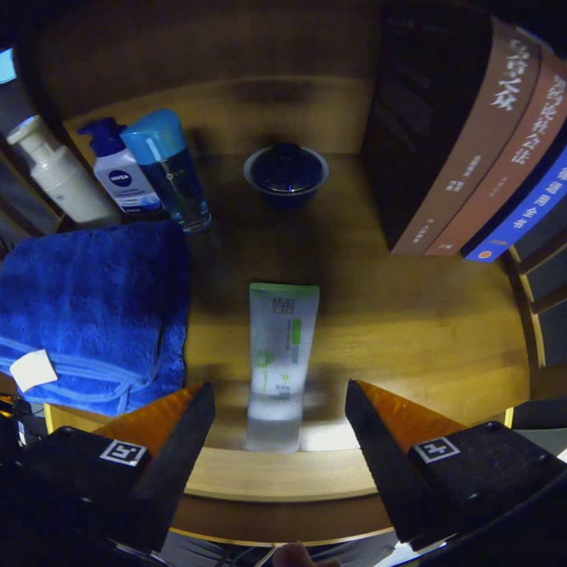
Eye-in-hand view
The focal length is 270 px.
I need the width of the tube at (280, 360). 0.040 m
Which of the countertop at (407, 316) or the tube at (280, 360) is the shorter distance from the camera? The tube
